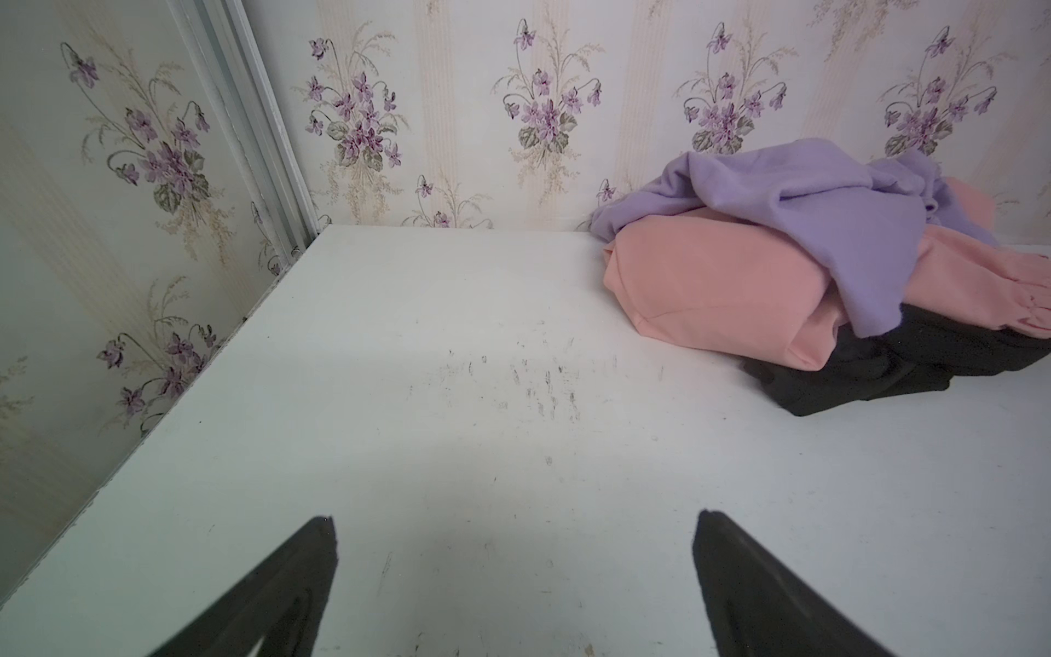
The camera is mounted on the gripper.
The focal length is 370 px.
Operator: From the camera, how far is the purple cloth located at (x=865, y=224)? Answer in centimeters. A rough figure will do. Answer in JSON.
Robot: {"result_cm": 27}
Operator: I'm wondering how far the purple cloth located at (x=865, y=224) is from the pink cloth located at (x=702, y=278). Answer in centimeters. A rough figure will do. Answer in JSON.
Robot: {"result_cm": 12}
